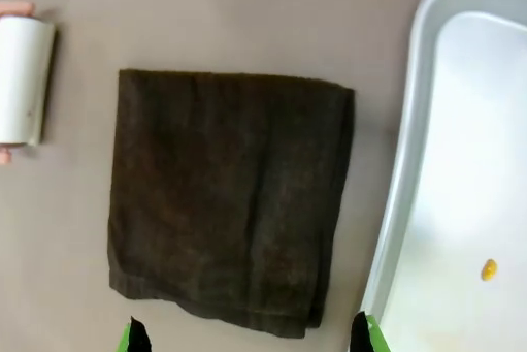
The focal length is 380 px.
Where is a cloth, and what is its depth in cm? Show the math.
Pixel: (231, 197)
Edge pixels: (220, 320), (238, 73)
Span in the image = √((238 - 220)² + (320 - 73)²) = 248 px
Actual span ≈ 16.3 cm
Distance from the camera = focal length · actual span / span in the image = 380 · 16.3 / 248 = 25.0 cm
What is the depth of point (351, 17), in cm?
20.0
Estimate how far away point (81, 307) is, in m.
0.312
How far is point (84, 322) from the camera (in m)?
0.314
